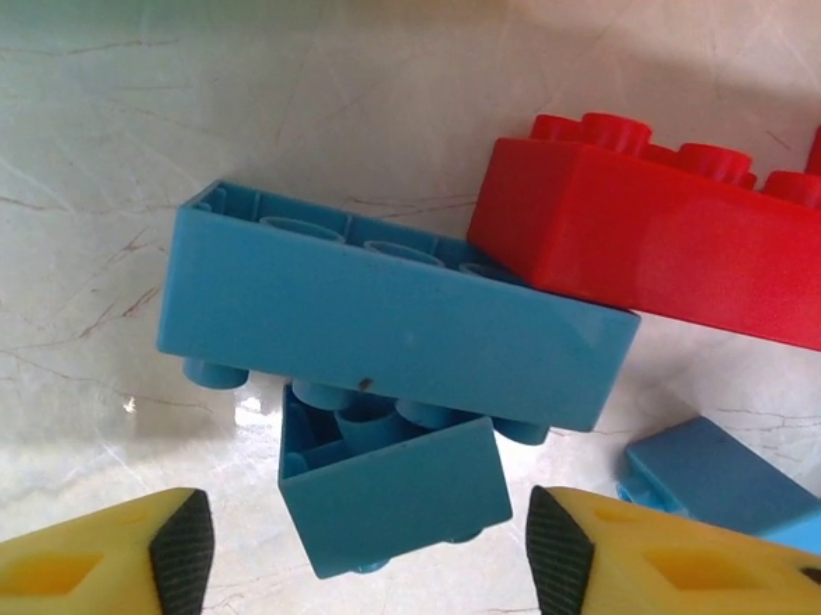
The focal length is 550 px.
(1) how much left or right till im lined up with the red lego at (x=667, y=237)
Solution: 3.9 cm to the right
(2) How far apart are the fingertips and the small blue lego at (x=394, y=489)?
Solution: 1.6 cm
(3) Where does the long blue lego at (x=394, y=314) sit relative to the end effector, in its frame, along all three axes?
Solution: 0.3 cm to the right; 4.0 cm up; 0.4 cm back
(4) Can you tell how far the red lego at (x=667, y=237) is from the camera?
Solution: 7.3 cm
